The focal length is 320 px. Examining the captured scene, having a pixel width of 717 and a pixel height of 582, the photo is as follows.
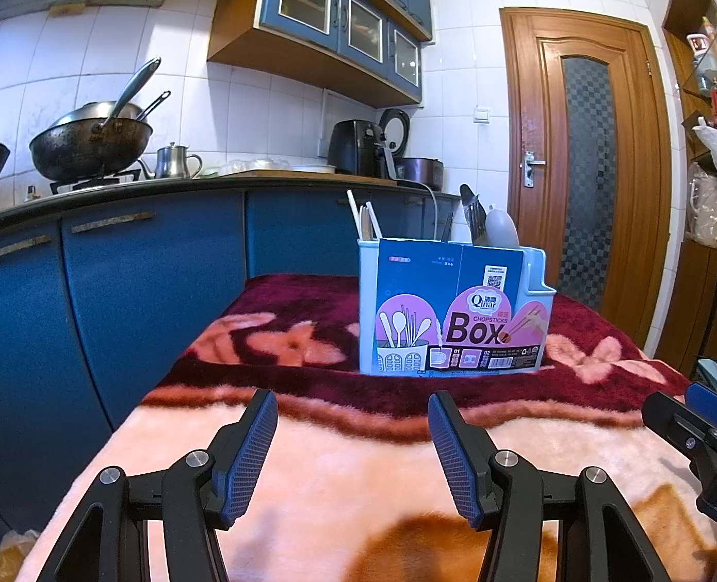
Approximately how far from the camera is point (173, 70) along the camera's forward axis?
0.770 meters

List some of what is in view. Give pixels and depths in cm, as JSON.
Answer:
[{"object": "utensil box", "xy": [453, 311], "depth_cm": 25.2}, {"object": "blanket", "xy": [362, 476], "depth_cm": 15.9}]

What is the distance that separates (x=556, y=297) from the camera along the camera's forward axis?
0.501 metres

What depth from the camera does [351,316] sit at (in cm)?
39.6

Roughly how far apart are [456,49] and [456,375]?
6.040 ft

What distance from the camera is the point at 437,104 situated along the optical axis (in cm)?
150.3

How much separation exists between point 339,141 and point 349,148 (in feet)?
0.226

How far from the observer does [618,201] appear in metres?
1.081

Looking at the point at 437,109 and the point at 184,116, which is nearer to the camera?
the point at 184,116

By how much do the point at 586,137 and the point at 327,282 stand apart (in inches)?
57.34

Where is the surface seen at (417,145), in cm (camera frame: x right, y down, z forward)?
(32.7, -82.0, 163.9)

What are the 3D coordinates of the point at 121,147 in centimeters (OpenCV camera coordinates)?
(-49.1, -31.4, 48.1)

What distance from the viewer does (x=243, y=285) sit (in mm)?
660

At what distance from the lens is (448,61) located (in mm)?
1382

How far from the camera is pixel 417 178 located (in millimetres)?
1436

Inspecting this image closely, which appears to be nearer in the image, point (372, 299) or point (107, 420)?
point (372, 299)

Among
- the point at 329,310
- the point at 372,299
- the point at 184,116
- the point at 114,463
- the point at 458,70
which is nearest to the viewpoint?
the point at 114,463

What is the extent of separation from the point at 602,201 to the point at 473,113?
786mm
